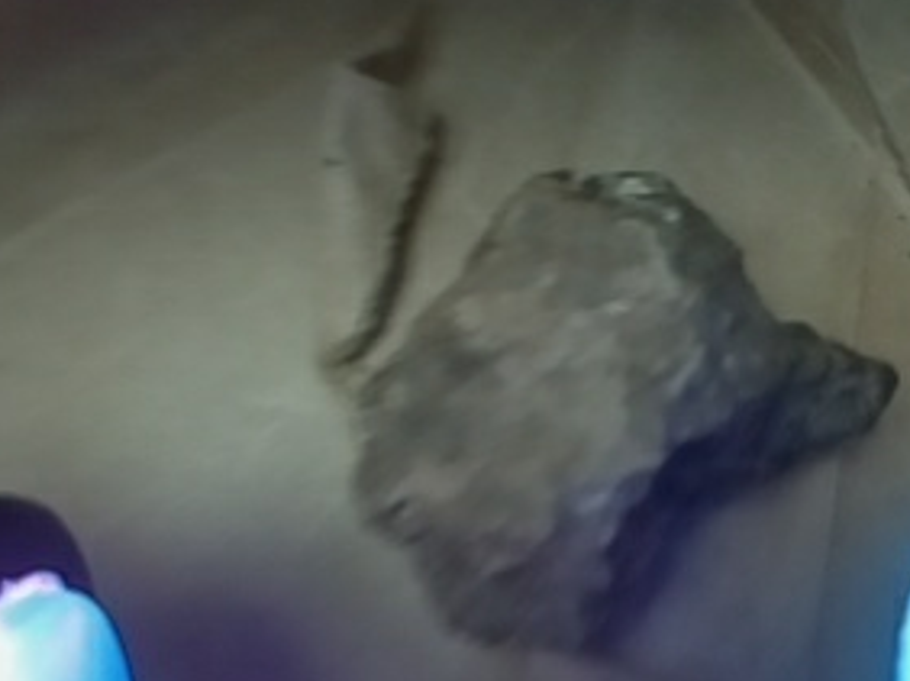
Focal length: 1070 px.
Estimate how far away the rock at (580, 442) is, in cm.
7.7
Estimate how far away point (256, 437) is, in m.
0.096
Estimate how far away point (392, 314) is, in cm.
9.9
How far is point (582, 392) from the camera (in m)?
0.070
